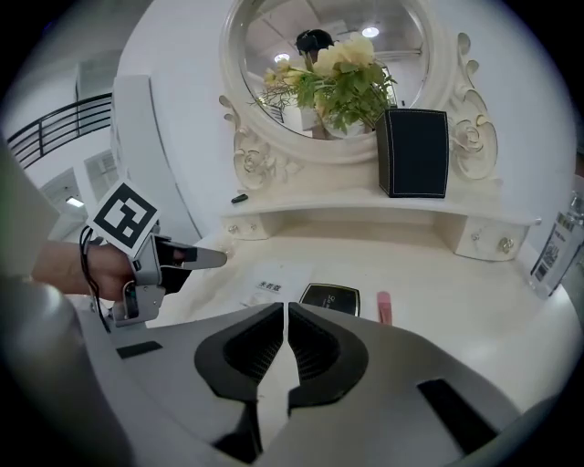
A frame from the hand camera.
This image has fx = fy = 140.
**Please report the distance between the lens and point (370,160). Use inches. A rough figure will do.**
Estimated at 9 inches.

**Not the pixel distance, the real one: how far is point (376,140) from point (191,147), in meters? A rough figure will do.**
~0.71 meters

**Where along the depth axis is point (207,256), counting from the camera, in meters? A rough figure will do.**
Estimated at 0.19 meters.

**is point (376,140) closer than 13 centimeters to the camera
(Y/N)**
N

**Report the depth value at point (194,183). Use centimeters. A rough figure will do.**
Looks like 61 centimeters.

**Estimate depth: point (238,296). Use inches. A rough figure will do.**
About 8 inches from the camera.

